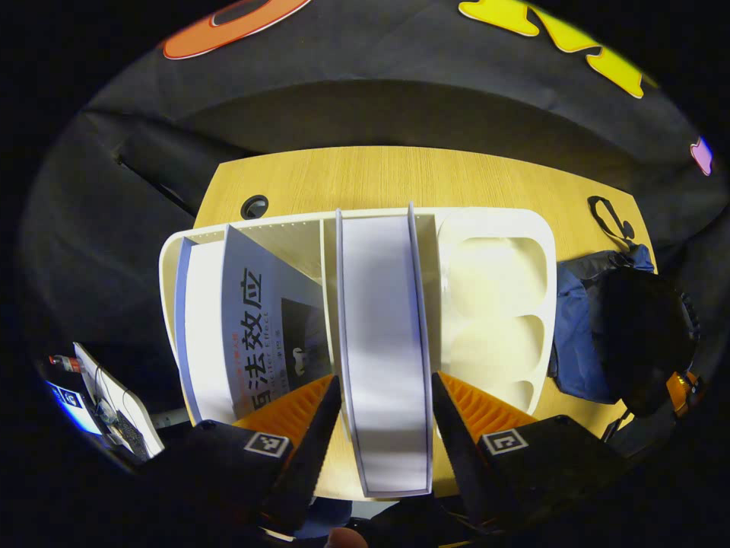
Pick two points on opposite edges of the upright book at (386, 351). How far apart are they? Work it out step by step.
True size ≈ 4.4 cm
Opposite edges: (340, 354), (428, 350)
Size in pixels = √((428 − 340)² + (354 − 350)²) = 88 px
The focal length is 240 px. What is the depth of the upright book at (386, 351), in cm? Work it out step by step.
Depth = focal length × true size ÷ size in pixels = 240 × 4.4 ÷ 88 = 12.0 cm
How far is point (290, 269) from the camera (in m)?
0.173
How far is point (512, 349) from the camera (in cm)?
17.1
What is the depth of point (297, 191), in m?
0.387
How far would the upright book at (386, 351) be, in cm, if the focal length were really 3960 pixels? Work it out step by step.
Depth = focal length × true size ÷ size in pixels = 3960 × 4.4 ÷ 88 = 198.0 cm
